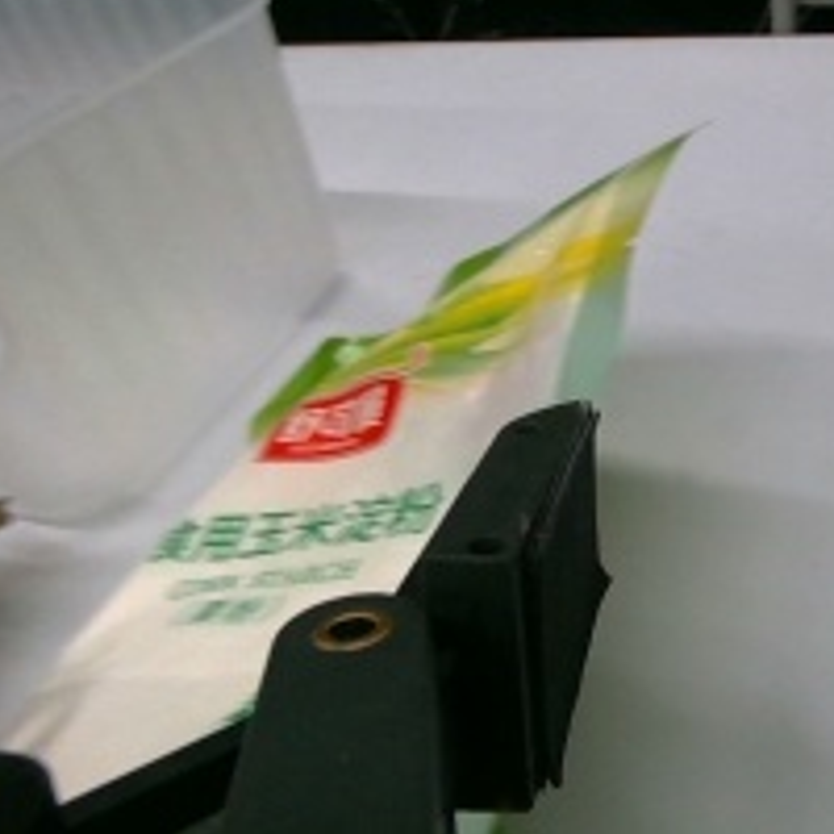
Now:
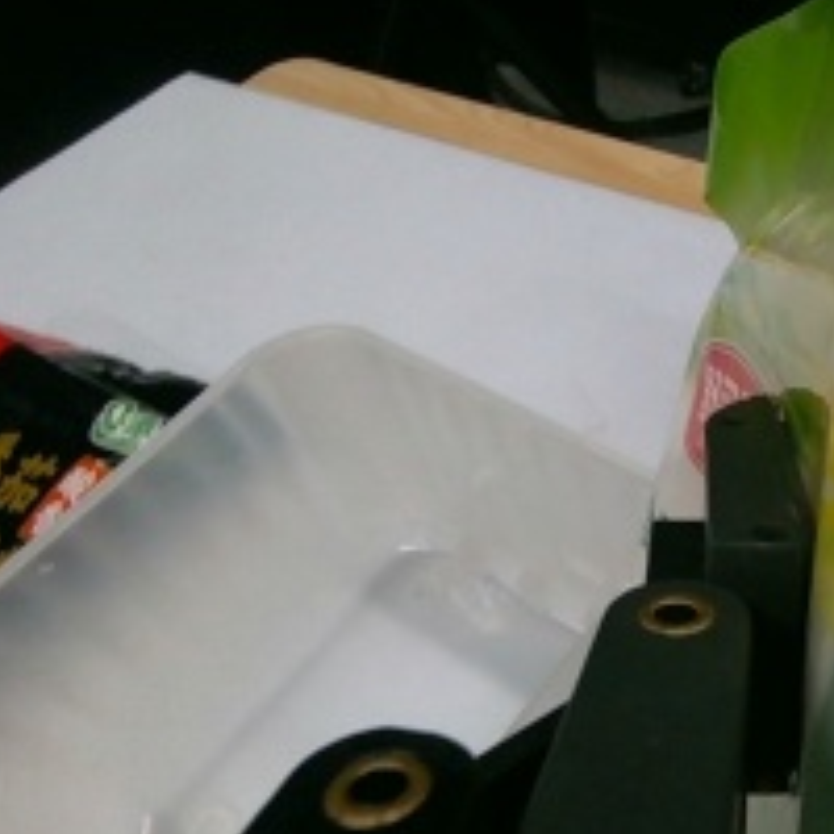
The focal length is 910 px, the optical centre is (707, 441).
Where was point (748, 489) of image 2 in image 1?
on the gripper
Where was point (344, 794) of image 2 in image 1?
on the gripper
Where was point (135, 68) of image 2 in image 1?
out of view
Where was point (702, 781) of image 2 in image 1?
on the gripper
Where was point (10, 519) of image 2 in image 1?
out of view
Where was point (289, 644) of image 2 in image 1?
out of view
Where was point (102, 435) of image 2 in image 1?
out of view
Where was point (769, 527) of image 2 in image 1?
on the gripper
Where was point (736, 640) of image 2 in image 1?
on the gripper
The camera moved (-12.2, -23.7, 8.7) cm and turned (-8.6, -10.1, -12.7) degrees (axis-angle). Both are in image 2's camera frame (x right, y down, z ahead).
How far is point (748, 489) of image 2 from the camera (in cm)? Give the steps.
In image 1: it moves with the camera, so can't triangulate
Estimated depth: about 9.4 cm
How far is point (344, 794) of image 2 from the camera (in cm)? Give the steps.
In image 1: it moves with the camera, so can't triangulate
Estimated depth: about 5.7 cm
